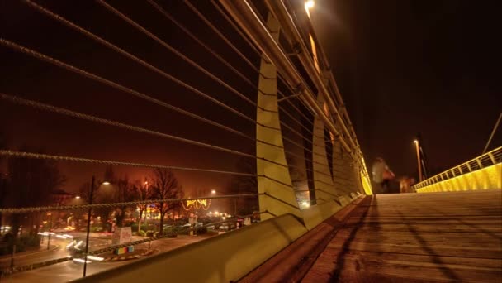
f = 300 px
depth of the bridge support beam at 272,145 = 6.4ft
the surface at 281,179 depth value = 6.4ft
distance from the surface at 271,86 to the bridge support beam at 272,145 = 1.4ft
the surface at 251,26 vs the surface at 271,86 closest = The surface at 251,26
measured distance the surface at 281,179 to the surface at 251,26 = 3.1ft
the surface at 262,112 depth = 6.5ft
